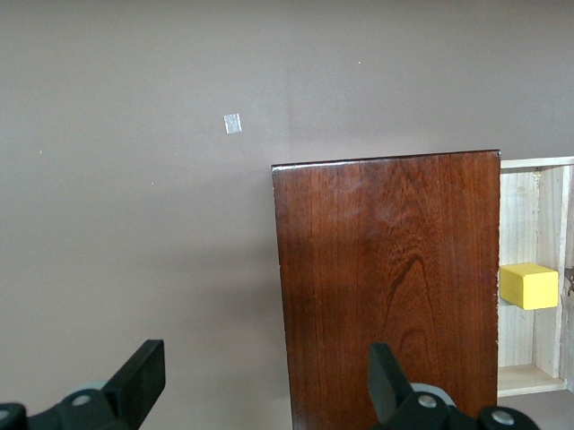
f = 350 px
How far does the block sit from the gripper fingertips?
17.1 inches
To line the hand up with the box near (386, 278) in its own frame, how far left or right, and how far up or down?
4.7 inches right; 1.0 inches down
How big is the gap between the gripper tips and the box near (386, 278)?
10.3 inches
